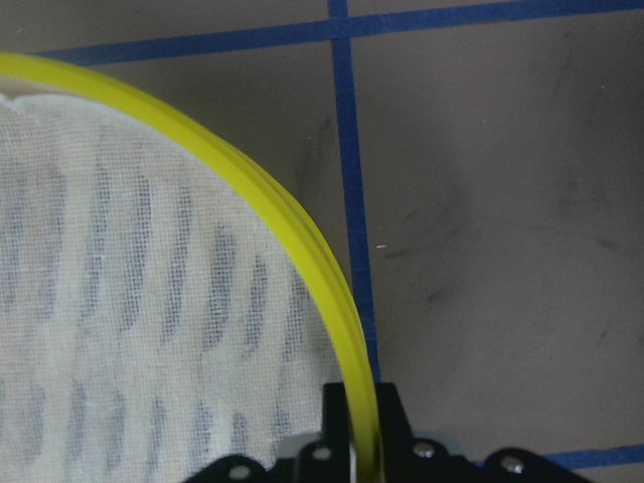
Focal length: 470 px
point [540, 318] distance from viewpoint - 245 mm
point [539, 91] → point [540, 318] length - 119 mm
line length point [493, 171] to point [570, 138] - 43 mm
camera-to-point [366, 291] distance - 245 mm
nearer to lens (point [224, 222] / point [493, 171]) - point [224, 222]
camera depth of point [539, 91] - 240 mm
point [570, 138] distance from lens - 241 mm
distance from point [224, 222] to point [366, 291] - 108 mm
